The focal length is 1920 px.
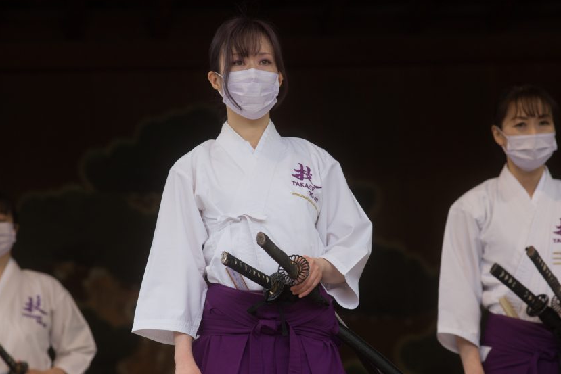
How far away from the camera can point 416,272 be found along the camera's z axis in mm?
11793

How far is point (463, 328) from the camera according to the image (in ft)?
23.9

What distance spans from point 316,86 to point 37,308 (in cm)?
295

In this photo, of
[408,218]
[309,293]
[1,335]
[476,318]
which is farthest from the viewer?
[408,218]

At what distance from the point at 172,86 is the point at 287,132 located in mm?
799

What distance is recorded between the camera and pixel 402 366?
11.6 metres

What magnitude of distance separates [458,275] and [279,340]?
217cm

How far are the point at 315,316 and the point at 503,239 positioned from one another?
6.83 feet

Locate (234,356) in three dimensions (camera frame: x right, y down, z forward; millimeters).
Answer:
(-128, 473, 5343)

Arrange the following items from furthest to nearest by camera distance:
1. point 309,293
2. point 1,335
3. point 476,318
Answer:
1. point 1,335
2. point 476,318
3. point 309,293

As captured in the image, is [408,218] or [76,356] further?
[408,218]

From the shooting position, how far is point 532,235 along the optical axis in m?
7.34

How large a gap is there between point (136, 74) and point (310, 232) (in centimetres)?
651

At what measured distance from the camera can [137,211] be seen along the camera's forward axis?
39.4 feet

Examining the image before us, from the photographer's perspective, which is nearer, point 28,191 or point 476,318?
point 476,318

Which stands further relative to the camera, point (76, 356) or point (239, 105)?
point (76, 356)

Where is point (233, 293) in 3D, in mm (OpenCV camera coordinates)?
(-134, 301, 5435)

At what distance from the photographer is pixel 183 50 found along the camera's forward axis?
466 inches

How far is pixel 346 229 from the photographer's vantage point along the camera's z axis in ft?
19.3

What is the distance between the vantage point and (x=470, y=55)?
11727mm

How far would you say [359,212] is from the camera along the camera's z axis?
5.98 m

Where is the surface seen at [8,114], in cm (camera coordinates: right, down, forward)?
(-170, -45, 1203)

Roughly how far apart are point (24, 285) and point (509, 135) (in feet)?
10.4
